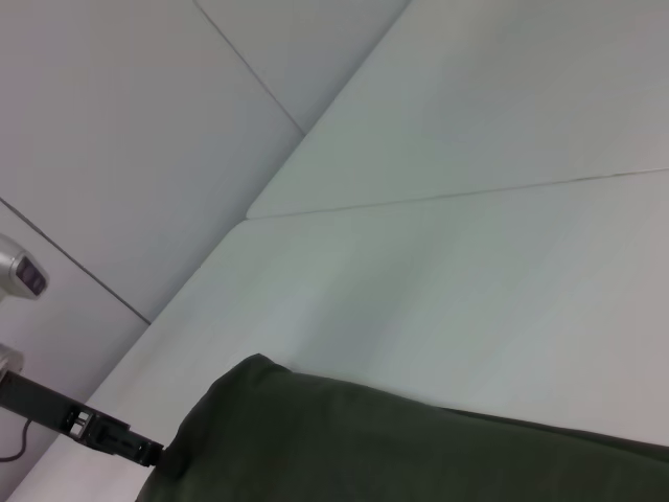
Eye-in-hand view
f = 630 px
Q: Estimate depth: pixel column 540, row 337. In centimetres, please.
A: 40.8
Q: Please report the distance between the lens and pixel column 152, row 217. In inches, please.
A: 35.3
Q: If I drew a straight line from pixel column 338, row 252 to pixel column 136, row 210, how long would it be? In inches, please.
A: 14.1
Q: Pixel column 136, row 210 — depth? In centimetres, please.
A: 88.2
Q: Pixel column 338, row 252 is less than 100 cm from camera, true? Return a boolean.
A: true
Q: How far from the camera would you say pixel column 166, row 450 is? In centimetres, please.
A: 56.6
